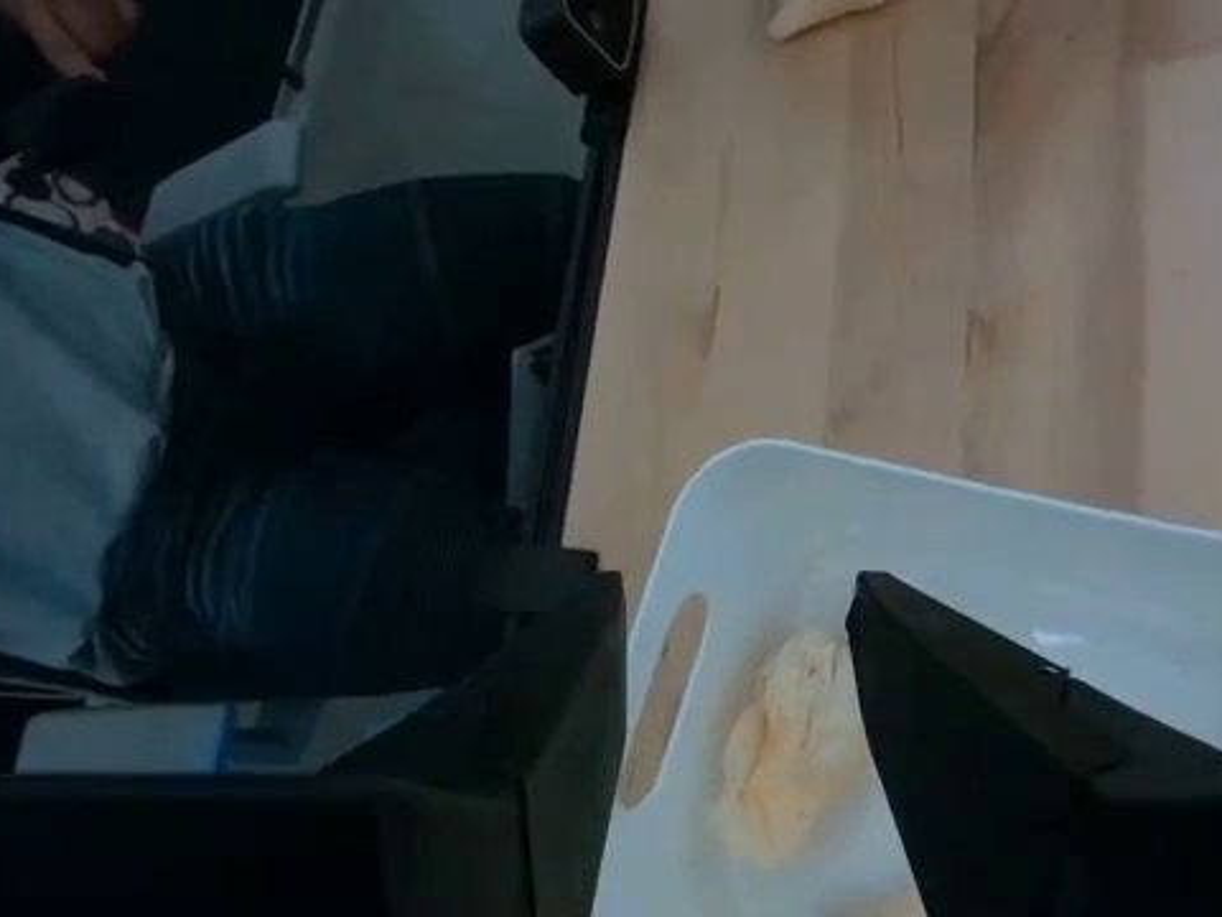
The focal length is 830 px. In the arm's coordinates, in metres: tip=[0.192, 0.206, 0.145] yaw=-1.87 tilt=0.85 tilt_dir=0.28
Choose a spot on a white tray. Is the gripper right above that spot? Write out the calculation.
White tray: at (1185, 615)
Spot straight below the gripper: (997, 676)
Gap right in the picture ≈ 0.048 m
Gap up in the picture ≈ 0.014 m
Picture right, in the arm's axes = (cos(yaw), sin(yaw)) = (cos(-1.87), sin(-1.87)) = (-0.295, -0.956)
Picture up, in the arm's axes = (-sin(yaw), cos(yaw)) = (0.956, -0.295)
Move = gap right × picture right + gap up × picture up = 0.048 × (-0.295, -0.956) + 0.014 × (0.956, -0.295) = (-0.001, -0.050) m
Target = tip + move = (0.192, 0.206) + (-0.001, -0.050) = (0.191, 0.156) m
Distance to move = √((-0.001)² + (-0.050)²) = 0.050 m
Lined up (within 0.02 m)? 0.050 ≥ 0.02, so no
